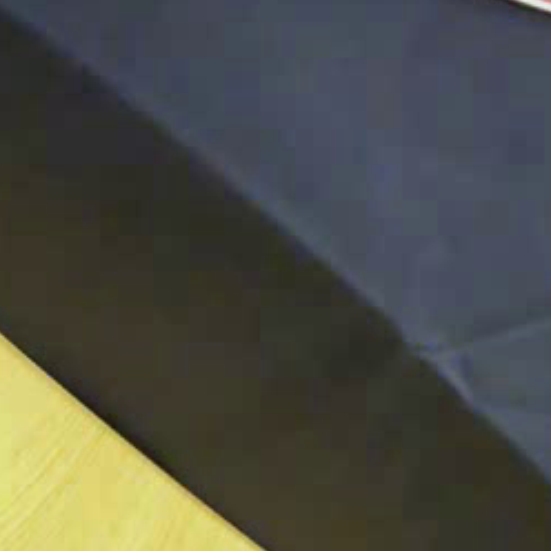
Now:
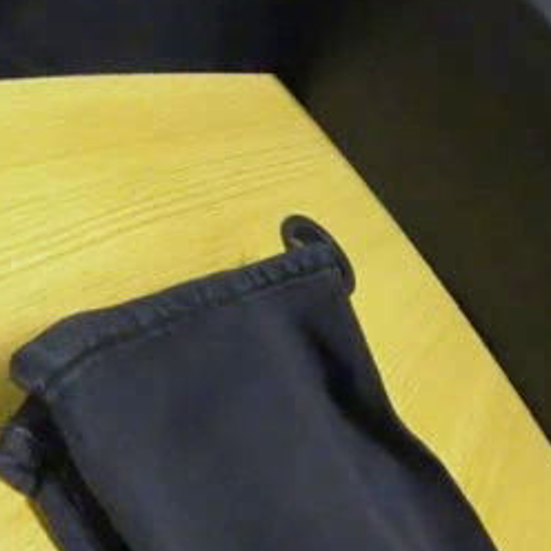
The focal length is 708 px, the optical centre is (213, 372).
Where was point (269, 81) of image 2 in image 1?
out of view
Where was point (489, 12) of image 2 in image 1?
[24, 72]
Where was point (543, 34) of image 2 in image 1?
[87, 83]
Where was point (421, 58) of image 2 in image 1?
out of view
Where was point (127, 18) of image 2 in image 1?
out of view
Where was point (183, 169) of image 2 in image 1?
out of view
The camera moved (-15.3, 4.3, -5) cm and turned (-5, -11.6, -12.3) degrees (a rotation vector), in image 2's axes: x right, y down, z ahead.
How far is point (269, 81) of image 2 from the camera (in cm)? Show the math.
In image 1: out of view, so can't triangulate
Depth ≈ 46.9 cm
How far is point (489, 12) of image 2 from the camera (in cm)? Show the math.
In image 1: (24, 72)
Lens distortion: too large to triangulate
Depth ≈ 34.7 cm
